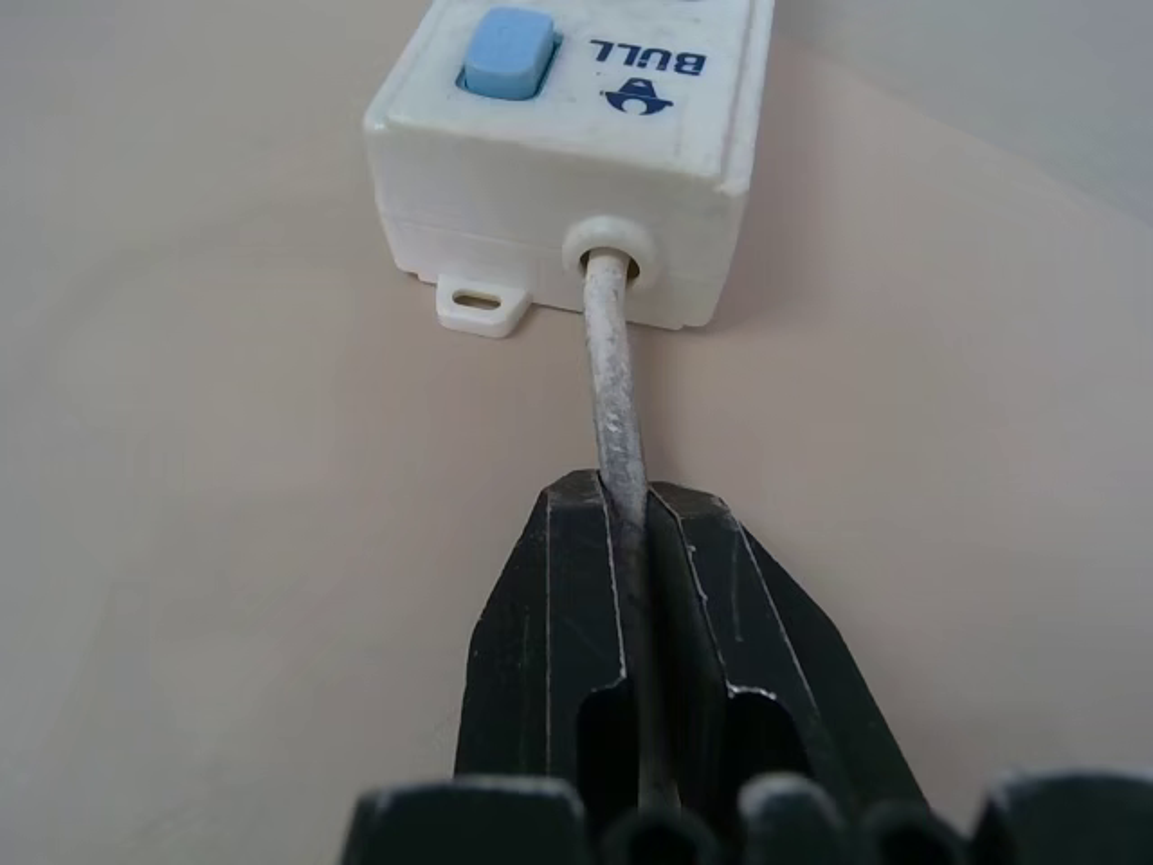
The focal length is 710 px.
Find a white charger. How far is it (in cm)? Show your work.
Position in the image: (543, 134)
Edges: (372, 168), (752, 168)
Apparent size = 752 − 372 = 380 px
Physical size ≈ 6.1 cm
Distance from the camera = focal length × physical size / apparent size = 710 × 6.1 / 380 = 11.4 cm
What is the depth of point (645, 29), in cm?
12.2
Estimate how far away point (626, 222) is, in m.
0.114
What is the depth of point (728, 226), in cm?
11.2
